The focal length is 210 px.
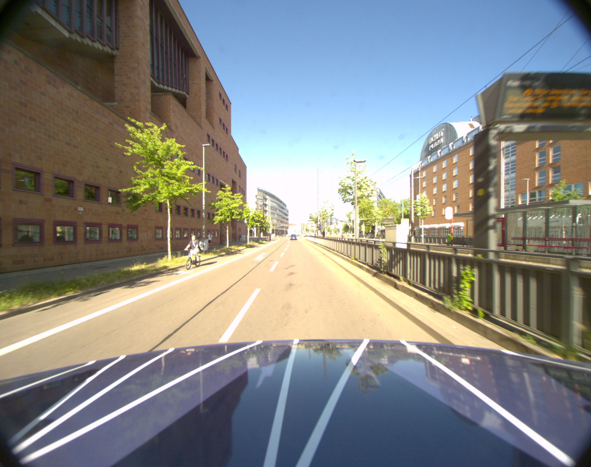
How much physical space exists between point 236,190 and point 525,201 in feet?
166

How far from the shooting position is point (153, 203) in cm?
1215

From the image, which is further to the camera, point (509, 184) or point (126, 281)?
point (509, 184)

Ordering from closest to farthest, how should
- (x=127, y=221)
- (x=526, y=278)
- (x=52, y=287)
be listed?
(x=52, y=287)
(x=526, y=278)
(x=127, y=221)

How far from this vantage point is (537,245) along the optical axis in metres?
12.8

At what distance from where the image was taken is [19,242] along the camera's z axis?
7.75 m

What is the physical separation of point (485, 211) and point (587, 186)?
39016 millimetres

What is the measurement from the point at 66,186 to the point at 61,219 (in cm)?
254

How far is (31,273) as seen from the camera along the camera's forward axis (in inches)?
314

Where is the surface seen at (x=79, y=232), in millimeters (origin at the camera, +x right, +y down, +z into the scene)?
(-10047, -158, 9603)

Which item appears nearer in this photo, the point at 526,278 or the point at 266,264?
the point at 526,278

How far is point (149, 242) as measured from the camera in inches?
554

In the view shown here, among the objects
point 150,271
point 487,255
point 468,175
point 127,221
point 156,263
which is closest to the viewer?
point 487,255

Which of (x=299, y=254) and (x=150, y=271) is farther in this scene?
(x=299, y=254)

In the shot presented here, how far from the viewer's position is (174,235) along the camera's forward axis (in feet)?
55.6

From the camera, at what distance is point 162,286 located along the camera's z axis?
285 inches

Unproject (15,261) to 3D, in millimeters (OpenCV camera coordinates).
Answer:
(-10090, 935, 7443)

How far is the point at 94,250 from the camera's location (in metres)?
10.3

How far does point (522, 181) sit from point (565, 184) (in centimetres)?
543

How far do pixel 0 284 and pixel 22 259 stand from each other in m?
0.97

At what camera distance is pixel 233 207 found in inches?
820

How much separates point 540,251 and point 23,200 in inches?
1007

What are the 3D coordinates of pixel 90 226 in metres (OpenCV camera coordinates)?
(-10.07, -0.48, 10.11)
